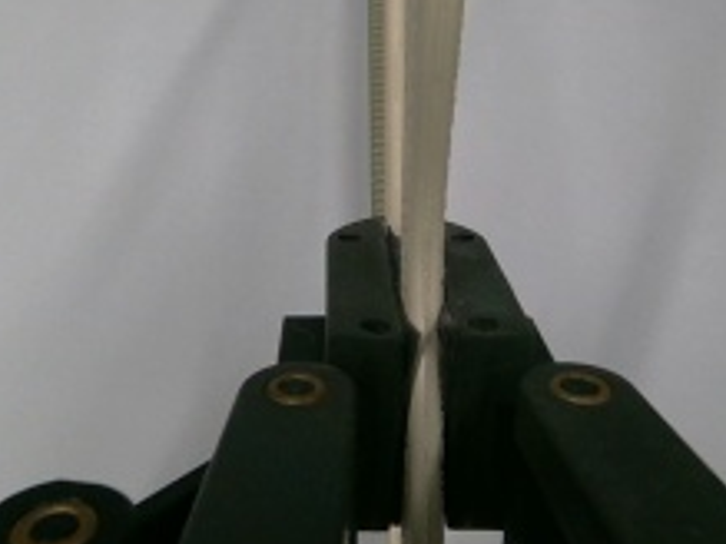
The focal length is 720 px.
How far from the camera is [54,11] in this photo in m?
0.21

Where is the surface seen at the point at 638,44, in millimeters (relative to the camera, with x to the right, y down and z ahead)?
(77, -63, 201)

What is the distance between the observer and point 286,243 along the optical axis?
181 millimetres

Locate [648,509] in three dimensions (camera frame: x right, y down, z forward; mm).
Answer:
(24, 20, 61)

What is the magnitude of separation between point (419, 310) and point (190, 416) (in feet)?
0.30

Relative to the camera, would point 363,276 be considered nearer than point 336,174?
Yes

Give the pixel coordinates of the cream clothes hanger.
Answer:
[432,68]

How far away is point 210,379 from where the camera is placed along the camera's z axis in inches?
6.64

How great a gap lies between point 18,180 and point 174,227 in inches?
1.78

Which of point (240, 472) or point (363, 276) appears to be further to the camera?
point (363, 276)

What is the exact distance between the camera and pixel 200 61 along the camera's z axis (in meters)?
0.20

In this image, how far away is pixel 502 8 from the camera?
0.678 feet

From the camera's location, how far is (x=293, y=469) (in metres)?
0.07

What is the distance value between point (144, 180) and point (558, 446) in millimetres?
147

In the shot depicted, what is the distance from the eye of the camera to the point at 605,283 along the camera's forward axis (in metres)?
0.18

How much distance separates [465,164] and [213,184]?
0.216 feet

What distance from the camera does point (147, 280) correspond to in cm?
17.8

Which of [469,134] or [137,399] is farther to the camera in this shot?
[469,134]
